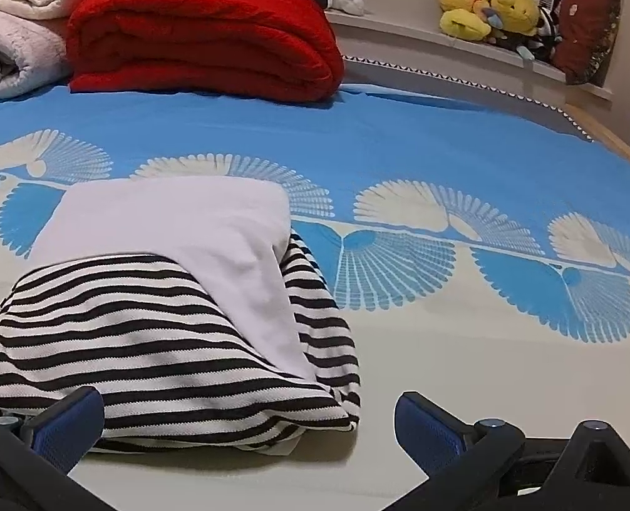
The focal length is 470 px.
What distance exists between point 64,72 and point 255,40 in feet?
1.513

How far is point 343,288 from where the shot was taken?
475 millimetres

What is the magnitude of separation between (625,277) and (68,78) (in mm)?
1185

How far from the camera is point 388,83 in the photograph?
3.791 feet

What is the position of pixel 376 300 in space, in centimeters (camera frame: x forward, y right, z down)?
(46.5, 6.1, 4.4)

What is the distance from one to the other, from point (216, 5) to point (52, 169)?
443mm

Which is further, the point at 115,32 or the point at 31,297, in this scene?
the point at 115,32

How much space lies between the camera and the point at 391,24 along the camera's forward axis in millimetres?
1288

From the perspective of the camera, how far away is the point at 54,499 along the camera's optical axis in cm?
5.5

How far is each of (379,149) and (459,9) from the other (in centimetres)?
87.0

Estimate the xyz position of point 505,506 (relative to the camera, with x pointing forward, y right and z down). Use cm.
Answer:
(5.9, 3.0, 3.6)

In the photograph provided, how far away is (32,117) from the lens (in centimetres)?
75.1

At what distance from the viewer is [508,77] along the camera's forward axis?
134.9 centimetres

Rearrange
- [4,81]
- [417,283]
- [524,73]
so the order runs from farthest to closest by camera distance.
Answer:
[524,73], [4,81], [417,283]

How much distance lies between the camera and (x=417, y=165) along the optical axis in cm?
76.6

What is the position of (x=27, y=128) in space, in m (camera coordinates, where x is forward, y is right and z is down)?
(0.704, -0.504, -0.238)

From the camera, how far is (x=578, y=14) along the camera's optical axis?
1.239m

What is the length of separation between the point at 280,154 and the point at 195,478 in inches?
21.15

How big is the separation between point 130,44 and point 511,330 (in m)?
0.848

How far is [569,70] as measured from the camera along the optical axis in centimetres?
130.7

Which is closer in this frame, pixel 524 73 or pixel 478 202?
pixel 478 202

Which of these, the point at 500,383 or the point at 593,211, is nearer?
the point at 500,383

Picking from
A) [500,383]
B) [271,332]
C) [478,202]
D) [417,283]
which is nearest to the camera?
[271,332]
